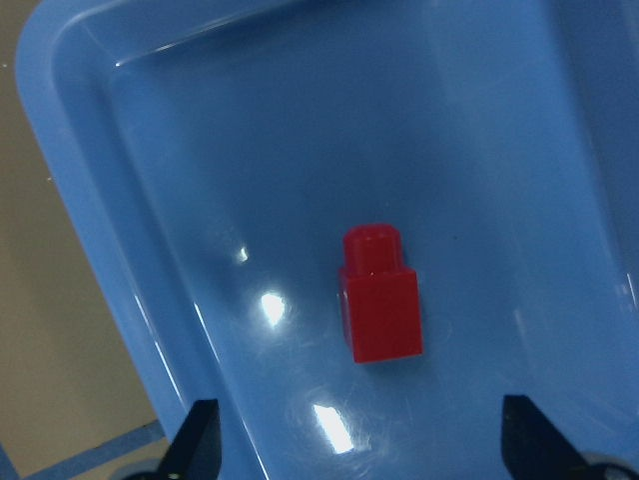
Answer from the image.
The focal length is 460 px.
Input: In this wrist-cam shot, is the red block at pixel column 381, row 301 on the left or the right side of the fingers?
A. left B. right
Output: B. right
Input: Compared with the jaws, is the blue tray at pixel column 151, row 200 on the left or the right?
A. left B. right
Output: A. left
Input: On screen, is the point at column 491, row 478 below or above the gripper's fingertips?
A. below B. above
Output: A. below
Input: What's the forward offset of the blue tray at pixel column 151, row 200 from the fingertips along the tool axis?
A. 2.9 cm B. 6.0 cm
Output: B. 6.0 cm
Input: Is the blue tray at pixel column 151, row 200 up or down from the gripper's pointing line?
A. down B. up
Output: B. up
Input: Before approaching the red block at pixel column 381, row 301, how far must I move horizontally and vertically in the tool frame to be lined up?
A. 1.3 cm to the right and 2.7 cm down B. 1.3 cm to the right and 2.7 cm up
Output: B. 1.3 cm to the right and 2.7 cm up
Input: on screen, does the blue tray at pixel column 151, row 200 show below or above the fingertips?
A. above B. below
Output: A. above
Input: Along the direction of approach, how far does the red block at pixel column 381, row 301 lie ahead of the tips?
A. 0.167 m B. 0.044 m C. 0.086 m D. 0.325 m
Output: B. 0.044 m
